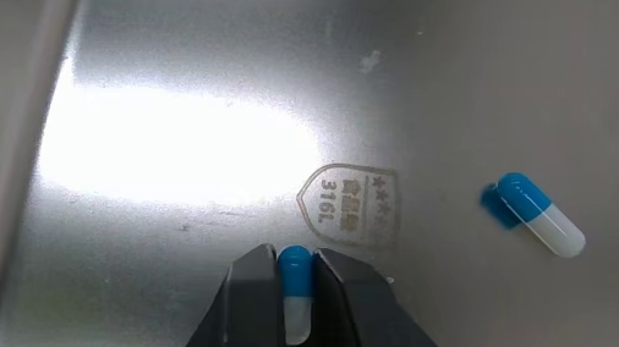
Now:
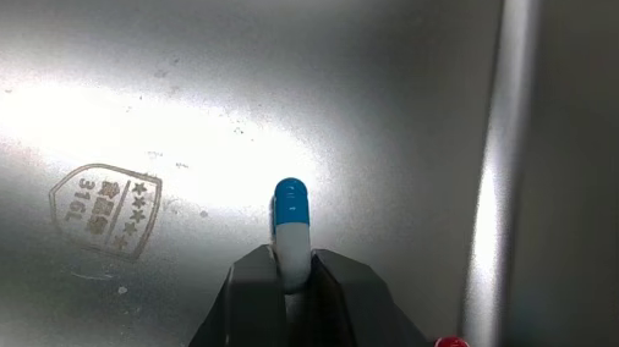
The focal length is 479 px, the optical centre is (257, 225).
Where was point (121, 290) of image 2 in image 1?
[389, 280]
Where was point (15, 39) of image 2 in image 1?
[222, 51]
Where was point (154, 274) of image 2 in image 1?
[414, 262]
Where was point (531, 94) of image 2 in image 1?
out of view
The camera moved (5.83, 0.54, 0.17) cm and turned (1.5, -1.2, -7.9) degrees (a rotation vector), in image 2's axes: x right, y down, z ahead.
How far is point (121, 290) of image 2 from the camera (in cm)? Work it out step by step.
Match in image 1: (389, 280)
Lens distortion: small
Without the rotation = (389, 280) rotated by (-1.5, 1.2, 7.9) degrees = (391, 312)
Parallax in x = 391 − 121 = 270 px
Pixels from centre = 391 − 257 = 134 px
Depth = (focal length × move right − pixels from centre × move ahead) ÷ parallax = (479 × 5.83 − 134 × 0.17) ÷ 270 = (2792.57 − 22.78) ÷ 270 = 2769.79 ÷ 270 = 10.3 cm
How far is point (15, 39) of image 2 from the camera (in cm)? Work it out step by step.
Match in image 1: (222, 51)
Lens distortion: small
Without the rotation = (222, 51) rotated by (-1.5, 1.2, 7.9) degrees = (255, 63)
Parallax in x = 255 − 15 = 240 px
Pixels from centre = 255 − 257 = -2 px
Depth = (focal length × move right − pixels from centre × move ahead) ÷ parallax = (479 × 5.83 − (-2) × 0.17) ÷ 240 = (2792.57 − (-0.34)) ÷ 240 = 2792.91 ÷ 240 = 11.6 cm
